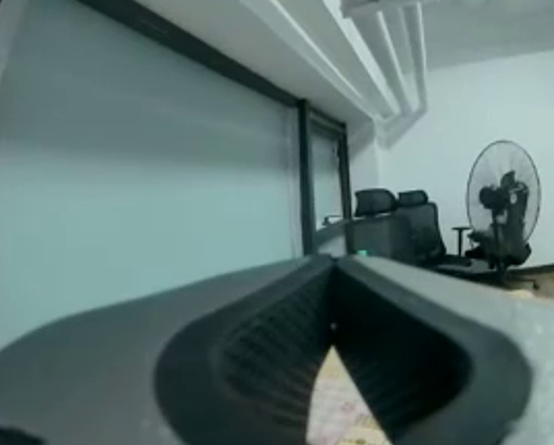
Q: What's the 3D distance pixel (263, 201) to pixel (131, 75), in feet?
A: 2.9 ft
Q: Say the depth of pixel (131, 75). Use feet.
A: 2.9 ft
Q: Need the closer of pixel (247, 5) and pixel (263, 201) to the camera.
A: Pixel (247, 5)
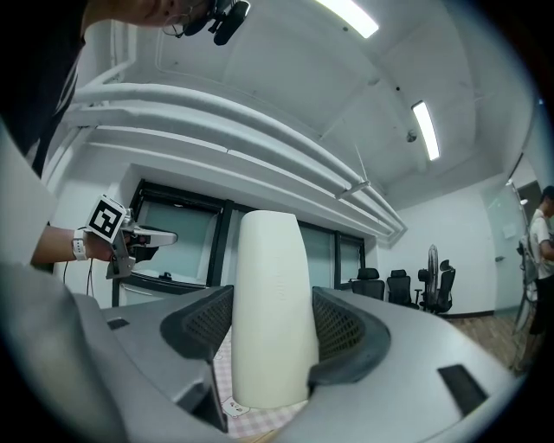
Q: What's the 3D distance pixel (337, 173) to pixel (362, 126), in feet?
A: 4.9 ft
Q: Say the depth of pixel (337, 173). Use feet.
A: 3.4 ft
Q: Need the closer of pixel (339, 174) and pixel (237, 214) to the camera.
A: Pixel (339, 174)
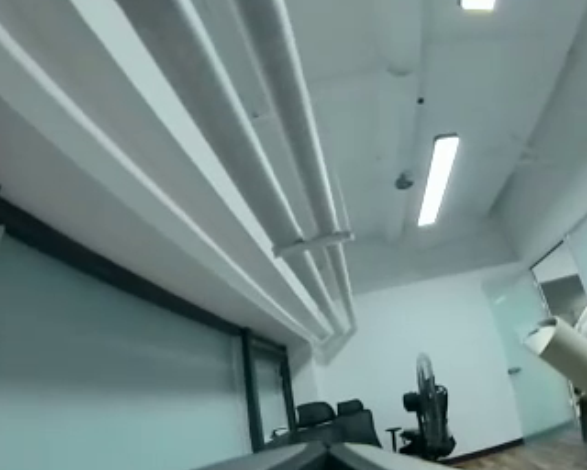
Q: What's the 3D distance pixel (270, 215) to pixel (562, 156), in feet?
A: 10.4 ft
Q: Say the depth of pixel (270, 215). Use feet.
A: 4.0 ft
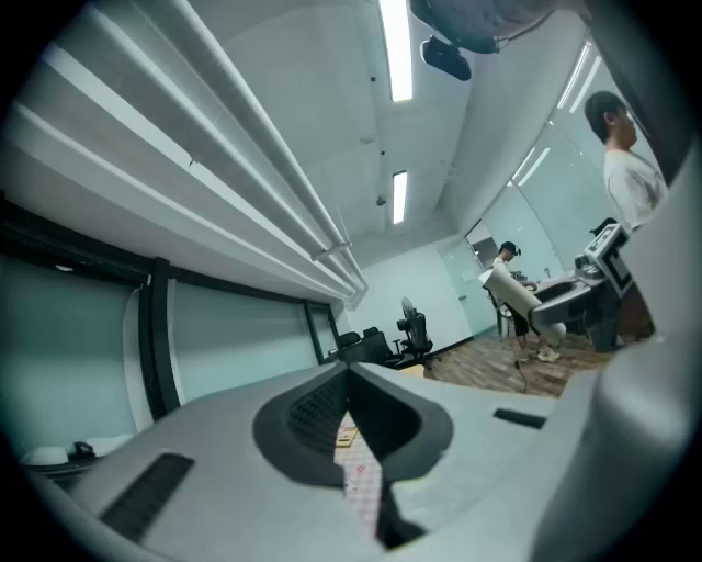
Q: What's the 3D distance pixel (466, 234) to pixel (313, 171), in feet?
A: 12.1 ft
Q: Say the depth of pixel (313, 171). Use feet.
A: 5.9 ft
